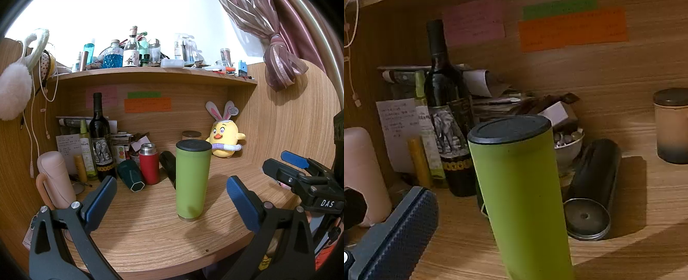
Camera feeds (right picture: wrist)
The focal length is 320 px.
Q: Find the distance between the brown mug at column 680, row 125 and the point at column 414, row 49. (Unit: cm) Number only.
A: 58.0
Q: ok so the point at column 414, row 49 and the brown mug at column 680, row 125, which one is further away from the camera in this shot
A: point at column 414, row 49
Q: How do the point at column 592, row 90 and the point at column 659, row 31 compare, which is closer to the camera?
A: point at column 659, row 31
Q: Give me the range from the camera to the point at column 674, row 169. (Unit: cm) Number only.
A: 48.3
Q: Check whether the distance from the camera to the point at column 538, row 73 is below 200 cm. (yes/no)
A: Yes
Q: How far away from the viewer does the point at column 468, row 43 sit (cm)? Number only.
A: 65.8
